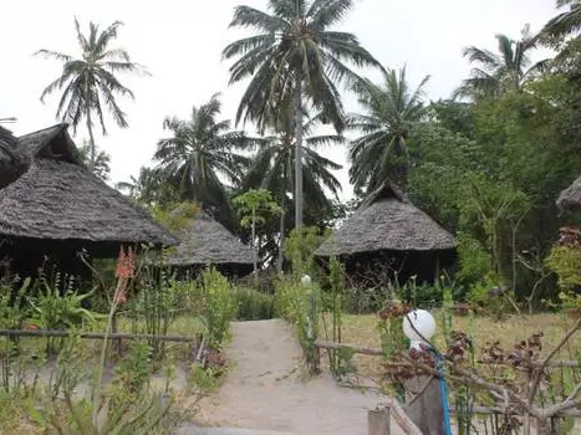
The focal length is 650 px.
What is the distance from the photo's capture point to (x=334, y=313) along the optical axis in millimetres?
7395

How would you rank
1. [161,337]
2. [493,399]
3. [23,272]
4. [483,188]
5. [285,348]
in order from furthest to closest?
[483,188]
[23,272]
[285,348]
[161,337]
[493,399]

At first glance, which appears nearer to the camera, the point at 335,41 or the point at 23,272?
the point at 23,272

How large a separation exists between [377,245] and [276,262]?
44.9 feet

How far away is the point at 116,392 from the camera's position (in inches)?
137

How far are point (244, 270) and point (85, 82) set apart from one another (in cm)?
944

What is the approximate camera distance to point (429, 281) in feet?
58.2

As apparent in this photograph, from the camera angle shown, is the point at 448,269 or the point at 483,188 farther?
the point at 448,269

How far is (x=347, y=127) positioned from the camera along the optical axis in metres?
26.6

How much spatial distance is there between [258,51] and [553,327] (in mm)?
13595

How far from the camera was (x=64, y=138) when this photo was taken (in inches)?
480

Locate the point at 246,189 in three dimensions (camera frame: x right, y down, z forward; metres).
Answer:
(-1.83, -1.17, 27.30)

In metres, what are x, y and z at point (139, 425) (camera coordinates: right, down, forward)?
(-0.73, 1.01, 3.16)

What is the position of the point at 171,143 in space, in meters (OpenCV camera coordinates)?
(-5.27, -3.27, 28.68)

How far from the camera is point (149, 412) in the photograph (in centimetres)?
311

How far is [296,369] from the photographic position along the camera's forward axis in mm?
6990

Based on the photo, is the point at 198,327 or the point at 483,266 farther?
the point at 483,266

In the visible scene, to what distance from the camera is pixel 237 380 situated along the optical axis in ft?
22.3

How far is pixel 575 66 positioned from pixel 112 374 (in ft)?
34.7

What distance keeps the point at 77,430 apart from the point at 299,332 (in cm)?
477

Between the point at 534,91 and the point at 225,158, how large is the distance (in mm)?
17551

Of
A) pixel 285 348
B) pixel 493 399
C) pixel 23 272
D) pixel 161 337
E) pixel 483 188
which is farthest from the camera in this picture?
pixel 483 188

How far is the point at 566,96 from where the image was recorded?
12.6 meters
